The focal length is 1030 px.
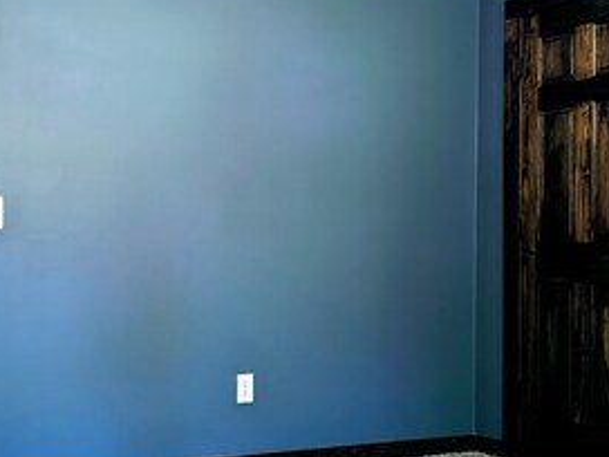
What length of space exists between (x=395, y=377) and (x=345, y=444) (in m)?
0.36

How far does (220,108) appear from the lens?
3.98 metres

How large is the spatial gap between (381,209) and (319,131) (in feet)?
1.43

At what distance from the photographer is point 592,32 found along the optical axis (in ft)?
13.5

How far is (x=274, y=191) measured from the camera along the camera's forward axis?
13.4ft

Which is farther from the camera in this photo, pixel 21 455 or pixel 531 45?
pixel 531 45

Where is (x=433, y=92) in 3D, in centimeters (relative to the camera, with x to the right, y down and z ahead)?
(55, -58, 450)

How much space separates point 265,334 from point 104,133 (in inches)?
39.6

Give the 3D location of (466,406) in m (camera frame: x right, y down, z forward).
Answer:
(0.72, 0.79, 4.57)

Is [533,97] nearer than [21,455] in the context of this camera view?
No

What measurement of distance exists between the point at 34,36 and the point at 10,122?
1.03 feet

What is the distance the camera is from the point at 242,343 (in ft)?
13.1

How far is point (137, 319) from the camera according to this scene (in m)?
3.79

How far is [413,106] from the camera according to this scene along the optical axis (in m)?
4.44

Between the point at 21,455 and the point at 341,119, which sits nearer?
the point at 21,455

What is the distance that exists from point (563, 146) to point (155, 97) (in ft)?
5.40

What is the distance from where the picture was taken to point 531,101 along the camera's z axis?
436 cm

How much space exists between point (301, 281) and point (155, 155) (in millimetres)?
789

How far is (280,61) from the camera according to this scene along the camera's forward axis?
412cm

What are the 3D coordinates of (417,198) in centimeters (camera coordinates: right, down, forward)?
(48, -13, 444)

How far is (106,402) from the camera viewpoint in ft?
12.2
